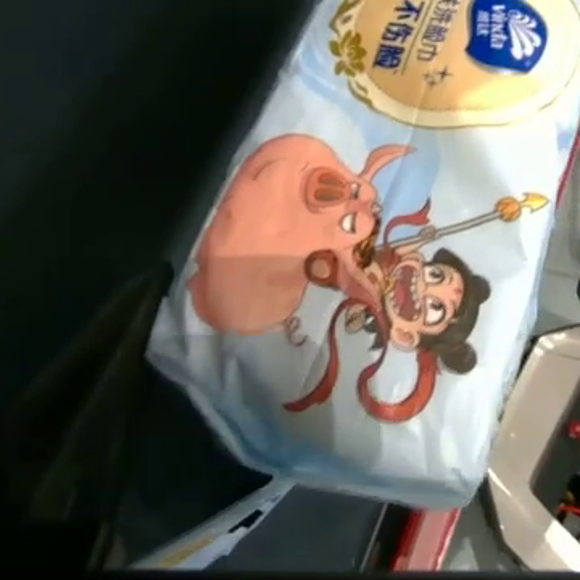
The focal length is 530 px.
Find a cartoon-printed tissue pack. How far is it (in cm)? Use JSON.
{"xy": [347, 319], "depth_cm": 10.7}
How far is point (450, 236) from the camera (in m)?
0.111
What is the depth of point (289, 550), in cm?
18.7
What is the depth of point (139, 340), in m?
0.103
